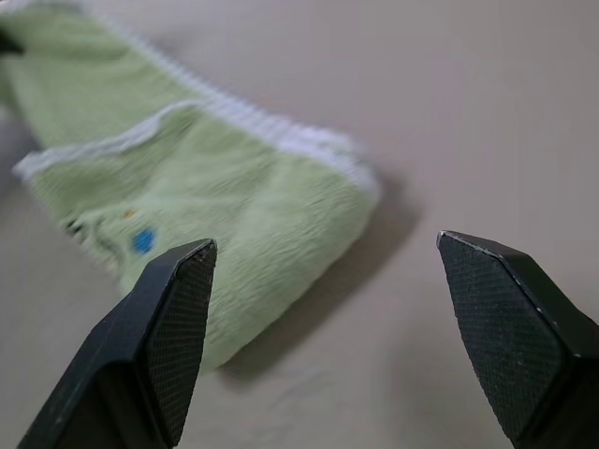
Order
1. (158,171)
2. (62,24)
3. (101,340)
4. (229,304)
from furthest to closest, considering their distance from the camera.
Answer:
(62,24) > (158,171) > (229,304) > (101,340)

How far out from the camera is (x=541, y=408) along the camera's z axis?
2.46 inches

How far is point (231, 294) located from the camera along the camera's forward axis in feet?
0.45

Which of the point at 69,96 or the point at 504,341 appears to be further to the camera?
the point at 69,96

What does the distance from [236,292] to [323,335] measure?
4.0 cm

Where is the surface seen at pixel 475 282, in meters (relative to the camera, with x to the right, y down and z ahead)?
(0.041, 0.013, 0.083)

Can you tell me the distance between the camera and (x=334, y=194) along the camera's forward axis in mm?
145

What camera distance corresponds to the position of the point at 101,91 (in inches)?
10.17

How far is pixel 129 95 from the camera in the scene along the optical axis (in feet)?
0.82

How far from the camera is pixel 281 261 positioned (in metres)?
0.14

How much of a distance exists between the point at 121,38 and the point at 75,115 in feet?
0.24

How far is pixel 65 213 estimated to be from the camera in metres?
0.19

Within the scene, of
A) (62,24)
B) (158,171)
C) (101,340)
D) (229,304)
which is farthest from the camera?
(62,24)

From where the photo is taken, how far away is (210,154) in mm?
198

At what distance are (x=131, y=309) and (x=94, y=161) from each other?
0.534 feet

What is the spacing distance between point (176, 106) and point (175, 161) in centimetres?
4.0

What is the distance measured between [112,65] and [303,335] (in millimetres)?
244

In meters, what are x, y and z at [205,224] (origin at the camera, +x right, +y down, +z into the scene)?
(-0.041, 0.000, 0.168)

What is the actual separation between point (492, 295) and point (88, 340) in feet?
0.25

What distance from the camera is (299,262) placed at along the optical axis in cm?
14.0

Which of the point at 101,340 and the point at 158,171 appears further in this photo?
the point at 158,171

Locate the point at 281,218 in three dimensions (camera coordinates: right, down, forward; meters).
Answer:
(-0.005, -0.002, 0.148)

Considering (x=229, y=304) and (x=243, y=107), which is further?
(x=243, y=107)
